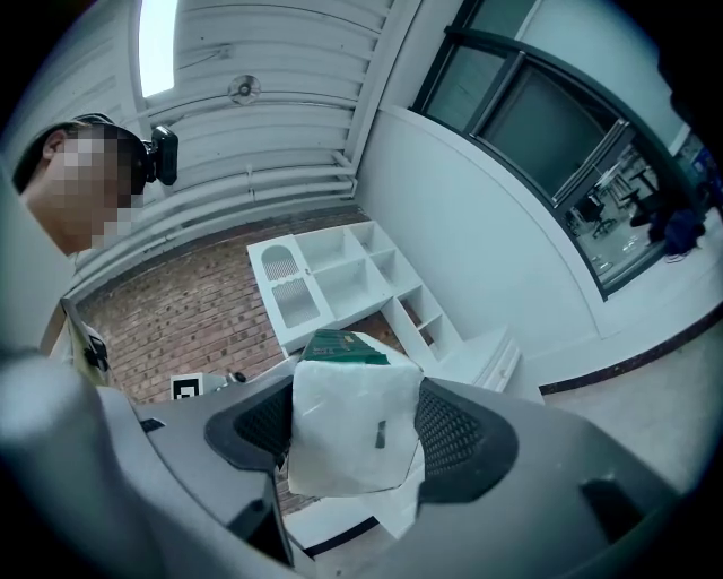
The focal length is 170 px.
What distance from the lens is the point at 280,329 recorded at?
752mm

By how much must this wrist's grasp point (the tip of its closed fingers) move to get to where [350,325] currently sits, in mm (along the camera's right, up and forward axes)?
(-60, -182, 1085)

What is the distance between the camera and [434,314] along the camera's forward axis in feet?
3.791

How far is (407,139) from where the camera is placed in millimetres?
1059

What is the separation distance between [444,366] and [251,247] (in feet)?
4.336

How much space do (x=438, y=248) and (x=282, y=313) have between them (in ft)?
3.903

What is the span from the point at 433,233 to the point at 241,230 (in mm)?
1636

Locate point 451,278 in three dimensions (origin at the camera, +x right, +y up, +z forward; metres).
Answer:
(0.722, 0.105, 1.257)

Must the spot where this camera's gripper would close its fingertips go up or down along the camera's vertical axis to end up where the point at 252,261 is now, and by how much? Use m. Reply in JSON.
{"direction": "up", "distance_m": 0.224}

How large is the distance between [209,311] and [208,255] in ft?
1.675

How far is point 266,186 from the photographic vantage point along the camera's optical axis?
1186 mm

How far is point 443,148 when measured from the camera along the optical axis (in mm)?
892

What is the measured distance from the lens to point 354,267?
115.4 cm

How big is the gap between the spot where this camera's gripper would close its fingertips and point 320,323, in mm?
746

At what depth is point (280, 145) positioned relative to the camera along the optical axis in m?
1.177

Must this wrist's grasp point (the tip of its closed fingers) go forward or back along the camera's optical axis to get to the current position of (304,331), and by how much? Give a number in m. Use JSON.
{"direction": "forward", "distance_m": 0.675}

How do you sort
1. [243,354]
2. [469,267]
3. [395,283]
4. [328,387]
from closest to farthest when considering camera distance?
[328,387]
[243,354]
[469,267]
[395,283]

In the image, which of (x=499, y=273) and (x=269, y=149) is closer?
(x=499, y=273)

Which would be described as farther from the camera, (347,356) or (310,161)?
(310,161)

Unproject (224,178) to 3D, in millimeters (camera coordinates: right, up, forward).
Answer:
(-1217, 1020, 1119)

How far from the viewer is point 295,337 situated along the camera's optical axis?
2.482ft

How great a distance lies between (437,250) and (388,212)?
2.075 ft

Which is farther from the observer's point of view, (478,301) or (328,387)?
(478,301)

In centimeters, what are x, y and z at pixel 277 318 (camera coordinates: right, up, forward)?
(-39.9, -12.7, 77.1)

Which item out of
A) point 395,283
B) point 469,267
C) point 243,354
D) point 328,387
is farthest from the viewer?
point 395,283

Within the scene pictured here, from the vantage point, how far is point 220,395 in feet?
0.197

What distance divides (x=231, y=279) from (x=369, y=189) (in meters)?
1.539
